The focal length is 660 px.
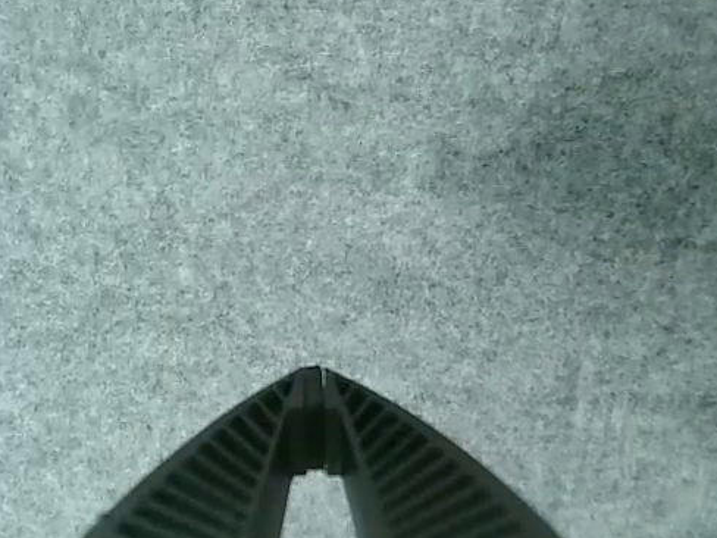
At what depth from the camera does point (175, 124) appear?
0.772 ft

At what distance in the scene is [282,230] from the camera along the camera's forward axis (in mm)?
231

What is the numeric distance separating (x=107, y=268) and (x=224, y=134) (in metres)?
0.066

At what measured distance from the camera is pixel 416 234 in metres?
0.223

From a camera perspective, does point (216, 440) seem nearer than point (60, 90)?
Yes

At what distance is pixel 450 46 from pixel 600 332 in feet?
0.345

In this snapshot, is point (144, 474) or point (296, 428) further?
point (144, 474)

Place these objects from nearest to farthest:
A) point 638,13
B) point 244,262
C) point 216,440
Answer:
point 216,440 < point 638,13 < point 244,262

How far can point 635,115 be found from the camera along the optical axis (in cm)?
20.7

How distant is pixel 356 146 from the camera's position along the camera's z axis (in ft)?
0.736

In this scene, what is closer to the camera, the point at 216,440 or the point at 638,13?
the point at 216,440

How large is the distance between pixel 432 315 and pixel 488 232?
3.3cm

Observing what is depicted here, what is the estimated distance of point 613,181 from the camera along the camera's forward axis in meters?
0.210

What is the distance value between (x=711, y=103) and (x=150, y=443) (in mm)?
222

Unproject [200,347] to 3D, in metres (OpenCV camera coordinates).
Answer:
(-0.057, 0.028, 0.240)

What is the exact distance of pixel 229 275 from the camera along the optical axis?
236mm

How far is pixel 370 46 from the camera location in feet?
0.728

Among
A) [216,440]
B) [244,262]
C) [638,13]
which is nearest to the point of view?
[216,440]

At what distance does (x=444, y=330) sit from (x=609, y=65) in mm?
99

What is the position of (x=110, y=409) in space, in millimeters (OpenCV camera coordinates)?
(-92, 52, 248)

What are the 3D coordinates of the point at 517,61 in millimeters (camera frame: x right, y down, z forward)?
(51, -67, 214)

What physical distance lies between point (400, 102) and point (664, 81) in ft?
0.269

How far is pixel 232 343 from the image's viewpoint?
0.781 feet
